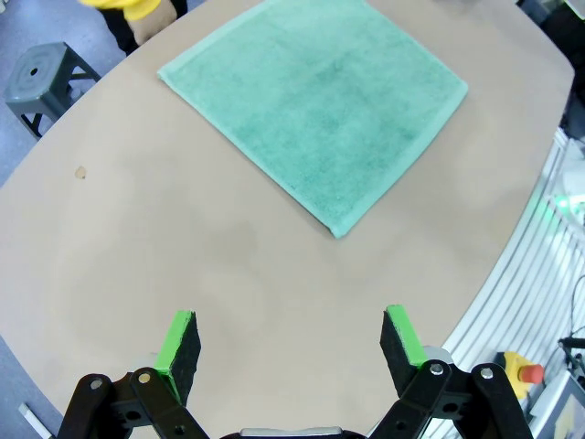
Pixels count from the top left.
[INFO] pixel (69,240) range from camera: 13.9 in
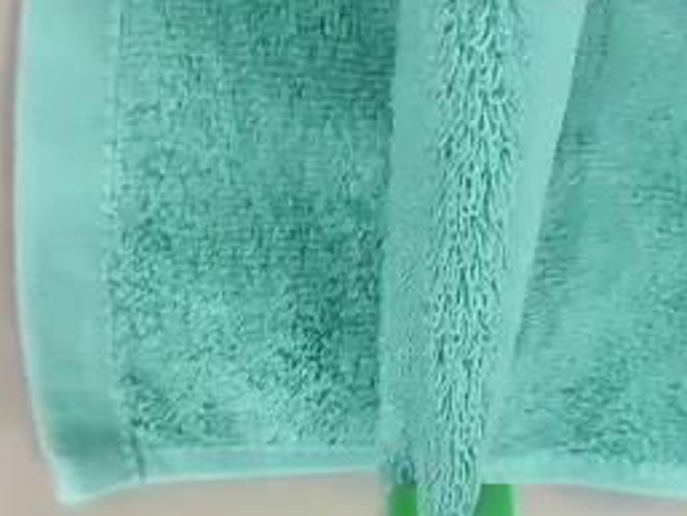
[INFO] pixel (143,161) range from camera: 6.8 in
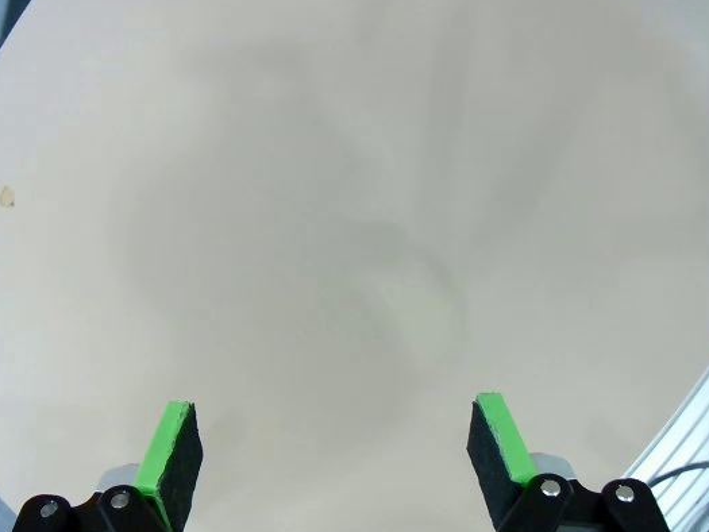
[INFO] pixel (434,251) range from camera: 11.6 in
